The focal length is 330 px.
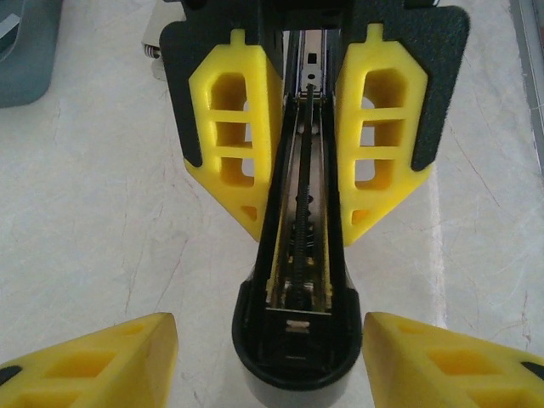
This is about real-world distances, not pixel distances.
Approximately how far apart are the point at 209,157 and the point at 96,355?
0.185 feet

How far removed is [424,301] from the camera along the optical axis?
0.612 feet

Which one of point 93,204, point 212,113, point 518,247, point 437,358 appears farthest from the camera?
point 93,204

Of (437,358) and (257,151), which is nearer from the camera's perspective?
(437,358)

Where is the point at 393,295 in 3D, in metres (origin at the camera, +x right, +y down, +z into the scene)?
(0.072, 0.051, 0.189)

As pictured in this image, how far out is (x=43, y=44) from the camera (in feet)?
0.810

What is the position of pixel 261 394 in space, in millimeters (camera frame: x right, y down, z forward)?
(-1, 39, 68)

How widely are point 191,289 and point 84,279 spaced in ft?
0.222

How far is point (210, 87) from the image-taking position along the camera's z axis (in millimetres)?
87

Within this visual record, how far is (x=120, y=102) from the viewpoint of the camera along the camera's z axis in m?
0.246

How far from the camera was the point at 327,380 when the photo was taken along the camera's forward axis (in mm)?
61

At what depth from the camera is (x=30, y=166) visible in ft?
0.761

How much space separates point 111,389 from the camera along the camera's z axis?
0.057 metres

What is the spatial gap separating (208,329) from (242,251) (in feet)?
0.159

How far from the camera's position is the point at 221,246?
204 mm

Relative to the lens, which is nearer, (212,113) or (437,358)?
(437,358)

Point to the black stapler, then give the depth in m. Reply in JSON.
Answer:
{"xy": [297, 340], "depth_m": 0.068}

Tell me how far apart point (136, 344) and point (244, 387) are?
0.127 meters
